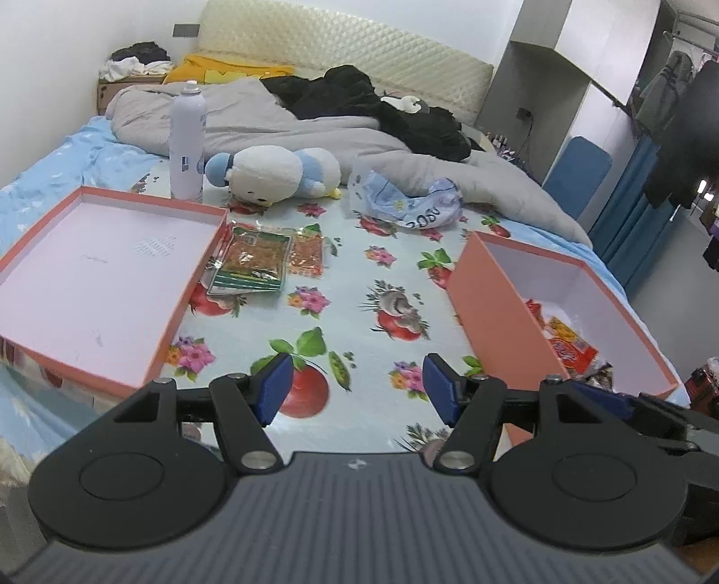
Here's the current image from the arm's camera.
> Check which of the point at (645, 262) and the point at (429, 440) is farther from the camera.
the point at (645, 262)
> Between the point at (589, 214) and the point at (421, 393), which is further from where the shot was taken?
the point at (589, 214)
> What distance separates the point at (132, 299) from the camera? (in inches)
around 13.9 in
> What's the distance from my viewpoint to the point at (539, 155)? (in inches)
around 74.8 in
